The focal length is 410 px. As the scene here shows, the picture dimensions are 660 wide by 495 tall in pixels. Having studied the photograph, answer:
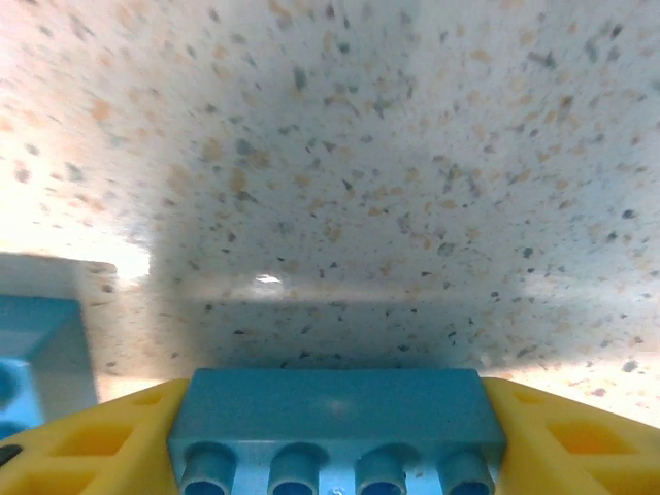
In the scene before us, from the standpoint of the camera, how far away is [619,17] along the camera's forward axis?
0.217ft

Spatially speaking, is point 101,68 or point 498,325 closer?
point 101,68

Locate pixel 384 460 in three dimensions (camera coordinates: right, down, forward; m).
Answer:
(0.010, 0.038, 0.073)

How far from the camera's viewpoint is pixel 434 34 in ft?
0.219

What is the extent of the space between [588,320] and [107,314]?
11.1 centimetres

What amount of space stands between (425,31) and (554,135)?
3.1cm

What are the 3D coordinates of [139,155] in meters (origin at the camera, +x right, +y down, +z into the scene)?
(-0.036, -0.018, 0.075)

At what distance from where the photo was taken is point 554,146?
0.249ft

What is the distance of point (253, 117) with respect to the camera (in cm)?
7.2

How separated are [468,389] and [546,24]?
6.9 cm

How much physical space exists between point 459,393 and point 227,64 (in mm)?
77

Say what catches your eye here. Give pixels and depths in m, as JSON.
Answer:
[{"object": "blue oblong plastic brick", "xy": [336, 407], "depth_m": 0.080}]

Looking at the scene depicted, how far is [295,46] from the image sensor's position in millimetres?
67

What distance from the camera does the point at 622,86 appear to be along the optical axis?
0.071 metres

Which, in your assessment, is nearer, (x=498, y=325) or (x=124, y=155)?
(x=124, y=155)

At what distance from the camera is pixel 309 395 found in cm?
8.3

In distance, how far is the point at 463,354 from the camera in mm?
99
